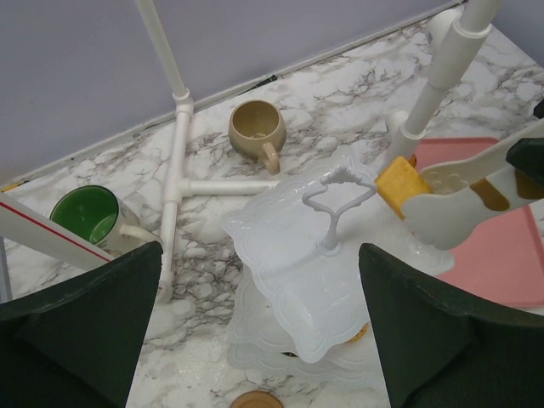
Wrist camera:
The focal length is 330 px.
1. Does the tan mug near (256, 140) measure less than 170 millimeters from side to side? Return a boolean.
True
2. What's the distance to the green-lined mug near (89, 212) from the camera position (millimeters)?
Maybe 520 millimeters.
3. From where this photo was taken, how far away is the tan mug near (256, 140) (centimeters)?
55 centimeters, roughly.
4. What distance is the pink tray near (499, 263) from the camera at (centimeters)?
Maybe 53 centimeters.
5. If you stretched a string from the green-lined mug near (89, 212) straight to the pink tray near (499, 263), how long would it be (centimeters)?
About 66 centimeters, straight-line.
